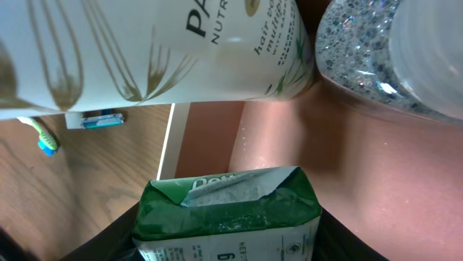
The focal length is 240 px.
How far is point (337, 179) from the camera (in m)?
0.167
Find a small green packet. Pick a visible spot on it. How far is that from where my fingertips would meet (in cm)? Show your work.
Where the fingertips would meet: at (228, 215), depth: about 9.5 cm
Small green packet: at (240, 216), depth: about 6.8 cm
Ahead = object depth - fingertip depth = 6.8 - 9.5 = -2.7 cm
Right of the fingertips: about 0.3 cm
Down from the fingertips: about -1.0 cm
Total distance = sqrt(ahead^2 + right^2 + down^2) = sqrt((-2.7)^2 + 0.3^2 + (-1.0)^2) = 2.9 cm
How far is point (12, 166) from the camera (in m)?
0.356
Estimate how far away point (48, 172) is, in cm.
31.8
